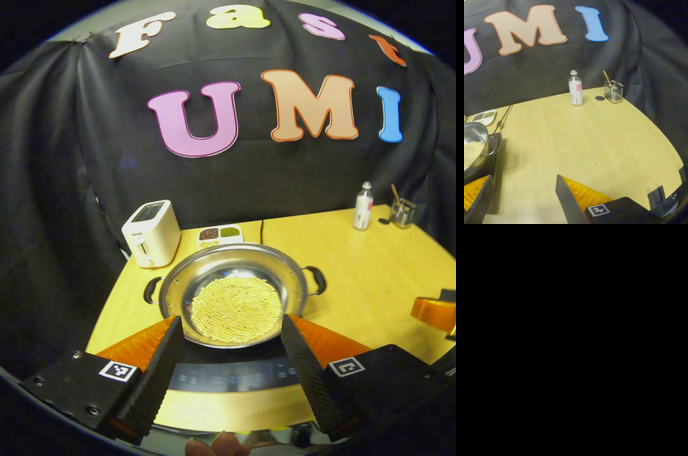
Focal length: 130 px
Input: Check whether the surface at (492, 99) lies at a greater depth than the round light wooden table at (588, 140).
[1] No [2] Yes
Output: 2
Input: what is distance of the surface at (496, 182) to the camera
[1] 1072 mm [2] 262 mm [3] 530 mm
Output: 2
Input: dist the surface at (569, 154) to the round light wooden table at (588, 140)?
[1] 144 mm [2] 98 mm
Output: 2
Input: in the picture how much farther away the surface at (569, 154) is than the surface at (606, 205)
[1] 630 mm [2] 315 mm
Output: 2
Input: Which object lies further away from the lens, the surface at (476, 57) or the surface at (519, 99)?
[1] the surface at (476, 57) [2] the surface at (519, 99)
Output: 2
